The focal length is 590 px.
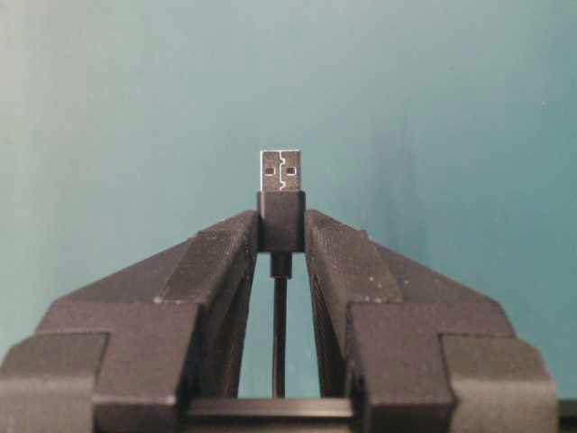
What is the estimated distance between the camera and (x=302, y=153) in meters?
0.227

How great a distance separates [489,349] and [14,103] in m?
0.233

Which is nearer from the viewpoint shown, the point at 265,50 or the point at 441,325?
the point at 441,325

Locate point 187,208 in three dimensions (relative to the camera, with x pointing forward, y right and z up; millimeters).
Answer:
(225, -38, 6)

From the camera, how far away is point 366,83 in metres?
0.232

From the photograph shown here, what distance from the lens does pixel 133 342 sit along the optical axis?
7.5 centimetres

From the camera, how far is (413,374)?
0.231ft

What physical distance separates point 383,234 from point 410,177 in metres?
0.025

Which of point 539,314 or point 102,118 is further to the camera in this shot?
point 102,118

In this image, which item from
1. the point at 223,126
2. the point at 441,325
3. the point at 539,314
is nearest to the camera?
the point at 441,325

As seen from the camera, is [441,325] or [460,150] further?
[460,150]

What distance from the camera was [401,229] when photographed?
21.4 centimetres

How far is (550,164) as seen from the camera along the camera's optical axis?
21.5cm

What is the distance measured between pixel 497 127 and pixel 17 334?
0.197 m

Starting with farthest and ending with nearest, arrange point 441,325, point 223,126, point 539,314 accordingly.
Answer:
point 223,126
point 539,314
point 441,325

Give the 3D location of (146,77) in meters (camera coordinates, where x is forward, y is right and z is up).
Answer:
(0.243, -0.058, 0.061)

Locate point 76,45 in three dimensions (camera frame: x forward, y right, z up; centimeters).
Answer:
(25.2, -9.0, 7.7)

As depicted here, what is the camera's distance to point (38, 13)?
10.19 inches

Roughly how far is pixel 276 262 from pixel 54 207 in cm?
11.1

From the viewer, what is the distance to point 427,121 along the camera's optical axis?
225 mm

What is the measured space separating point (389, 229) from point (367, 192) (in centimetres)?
1.6

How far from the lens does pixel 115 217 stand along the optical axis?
22.7 cm

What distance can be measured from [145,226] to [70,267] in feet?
0.106
